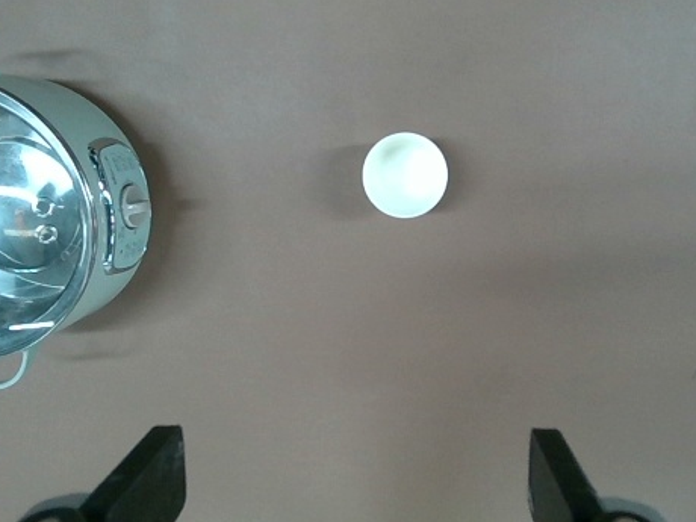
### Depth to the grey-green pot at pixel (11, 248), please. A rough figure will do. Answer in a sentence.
The grey-green pot at pixel (11, 248) sits 0.58 m from the camera.

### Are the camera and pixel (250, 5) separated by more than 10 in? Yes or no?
yes

